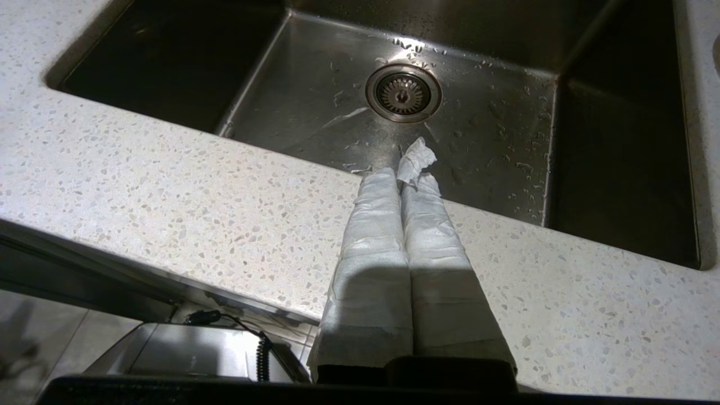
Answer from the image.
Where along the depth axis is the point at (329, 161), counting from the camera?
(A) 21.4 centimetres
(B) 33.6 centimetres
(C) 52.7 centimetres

C

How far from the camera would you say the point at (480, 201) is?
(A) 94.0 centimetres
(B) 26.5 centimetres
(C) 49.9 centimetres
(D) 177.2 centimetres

C

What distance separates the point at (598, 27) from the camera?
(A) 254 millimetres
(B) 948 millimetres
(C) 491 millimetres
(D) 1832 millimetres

C

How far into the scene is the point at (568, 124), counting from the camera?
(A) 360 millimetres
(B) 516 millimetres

B

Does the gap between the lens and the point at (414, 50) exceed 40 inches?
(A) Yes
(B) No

B

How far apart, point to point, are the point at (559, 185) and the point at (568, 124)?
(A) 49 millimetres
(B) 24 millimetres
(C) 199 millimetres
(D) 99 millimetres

D

